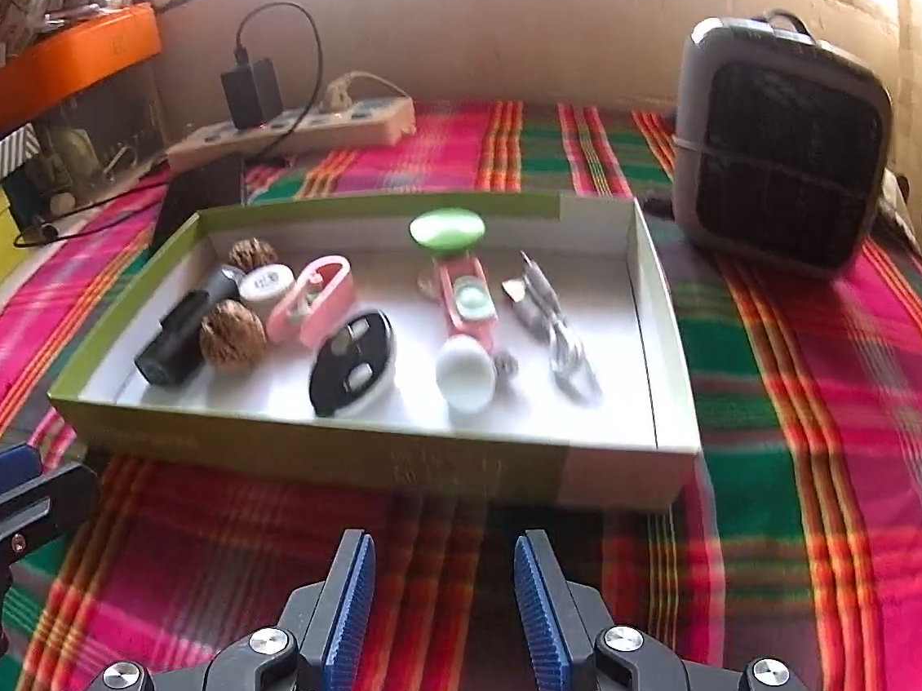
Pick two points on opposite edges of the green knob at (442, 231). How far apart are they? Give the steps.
Actual size ≈ 3.3 cm
Edge pixels: (411, 236), (485, 226)
Apparent size = sqrt((485 - 411)^2 + (236 - 226)^2) = 75 px
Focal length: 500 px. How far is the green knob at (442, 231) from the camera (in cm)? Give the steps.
Distance from the camera = focal length * actual size / apparent size = 500 * 3.3 / 75 = 22.0 cm
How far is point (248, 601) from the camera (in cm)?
14.3
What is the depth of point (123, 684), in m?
0.060
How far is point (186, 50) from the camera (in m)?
0.444
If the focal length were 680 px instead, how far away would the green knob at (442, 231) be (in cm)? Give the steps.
Distance from the camera = focal length * actual size / apparent size = 680 * 3.3 / 75 = 29.9 cm
